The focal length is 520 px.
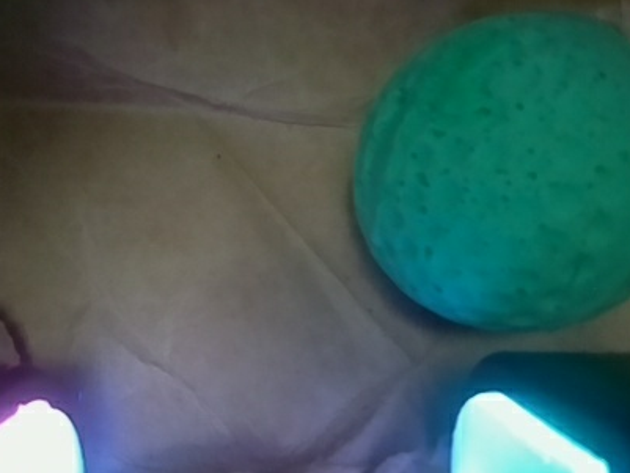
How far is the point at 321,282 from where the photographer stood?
78 millimetres

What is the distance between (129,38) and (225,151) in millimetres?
22

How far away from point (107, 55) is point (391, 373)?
0.06 meters

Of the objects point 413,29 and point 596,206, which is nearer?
point 596,206

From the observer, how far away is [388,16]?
0.08m

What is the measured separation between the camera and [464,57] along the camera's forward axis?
63 millimetres

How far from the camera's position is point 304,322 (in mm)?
75

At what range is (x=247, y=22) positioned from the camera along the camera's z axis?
0.08m

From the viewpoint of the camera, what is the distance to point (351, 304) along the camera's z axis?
0.254 feet

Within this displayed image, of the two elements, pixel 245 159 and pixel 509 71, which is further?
pixel 245 159

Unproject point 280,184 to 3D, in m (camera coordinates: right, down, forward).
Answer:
(-0.005, -0.008, 0.081)

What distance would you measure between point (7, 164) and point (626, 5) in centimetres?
10.2

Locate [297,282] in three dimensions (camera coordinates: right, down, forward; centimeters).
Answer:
(-0.2, 0.7, 7.7)

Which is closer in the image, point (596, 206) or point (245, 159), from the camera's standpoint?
point (596, 206)

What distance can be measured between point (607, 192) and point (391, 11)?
4.5cm

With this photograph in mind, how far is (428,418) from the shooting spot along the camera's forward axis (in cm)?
7.6

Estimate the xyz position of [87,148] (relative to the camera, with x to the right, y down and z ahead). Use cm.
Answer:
(-3.4, -1.3, 7.5)

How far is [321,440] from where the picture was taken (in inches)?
2.86

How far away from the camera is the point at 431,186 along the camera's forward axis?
6.3 cm

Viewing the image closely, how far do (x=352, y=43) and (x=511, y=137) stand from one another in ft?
0.12
